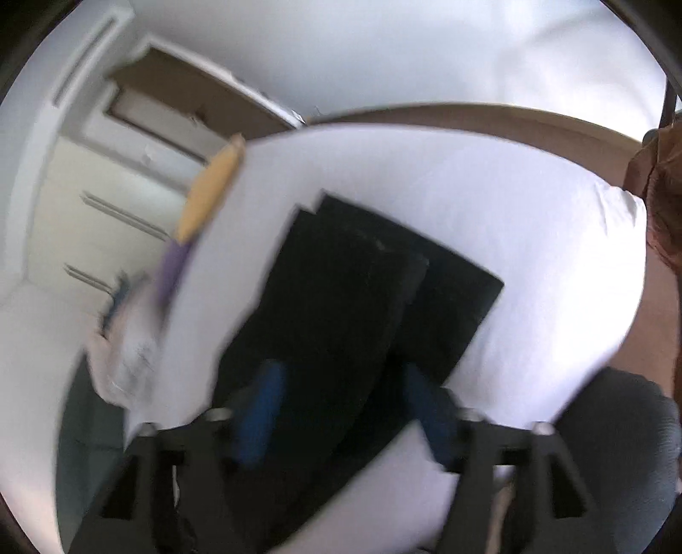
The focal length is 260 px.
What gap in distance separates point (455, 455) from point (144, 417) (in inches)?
69.55

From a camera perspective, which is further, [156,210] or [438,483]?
[156,210]

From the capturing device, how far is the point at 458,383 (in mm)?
121

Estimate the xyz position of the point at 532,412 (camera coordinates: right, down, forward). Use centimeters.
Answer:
(8.7, 5.3, 8.6)

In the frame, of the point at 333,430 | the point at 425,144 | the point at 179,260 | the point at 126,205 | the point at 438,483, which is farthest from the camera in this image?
the point at 126,205

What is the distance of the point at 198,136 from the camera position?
99.43 inches

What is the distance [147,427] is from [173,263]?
116.7 centimetres

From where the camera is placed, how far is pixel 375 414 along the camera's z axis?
0.14 m

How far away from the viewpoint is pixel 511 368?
10.3cm

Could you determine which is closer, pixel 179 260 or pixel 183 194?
pixel 179 260

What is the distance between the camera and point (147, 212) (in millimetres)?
2412

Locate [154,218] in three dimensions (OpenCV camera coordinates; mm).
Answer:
(-2243, -922, 2494)

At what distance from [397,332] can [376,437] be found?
64 millimetres

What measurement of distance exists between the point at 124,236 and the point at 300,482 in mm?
3498

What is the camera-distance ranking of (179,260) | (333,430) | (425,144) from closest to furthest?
(333,430), (425,144), (179,260)

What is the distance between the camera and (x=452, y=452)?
0.06m

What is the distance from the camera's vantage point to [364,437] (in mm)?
140

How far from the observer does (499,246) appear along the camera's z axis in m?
0.13

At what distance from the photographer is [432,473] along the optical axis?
0.11m

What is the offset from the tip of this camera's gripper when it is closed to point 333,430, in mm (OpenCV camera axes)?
(-5, 49, 20)

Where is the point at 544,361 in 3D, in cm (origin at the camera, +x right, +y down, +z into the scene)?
(9.5, 3.1, 9.1)

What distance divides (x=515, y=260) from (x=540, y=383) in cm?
6.7

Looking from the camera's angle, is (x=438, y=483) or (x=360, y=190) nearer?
(x=438, y=483)

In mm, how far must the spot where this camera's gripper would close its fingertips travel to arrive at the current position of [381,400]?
35

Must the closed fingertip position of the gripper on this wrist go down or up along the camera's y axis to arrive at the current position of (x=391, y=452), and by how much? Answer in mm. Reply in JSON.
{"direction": "down", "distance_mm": 55}

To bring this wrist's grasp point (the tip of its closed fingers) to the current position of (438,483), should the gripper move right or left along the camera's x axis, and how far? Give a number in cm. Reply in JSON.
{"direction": "right", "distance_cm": 5.0}

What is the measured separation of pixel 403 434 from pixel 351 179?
25.8 centimetres
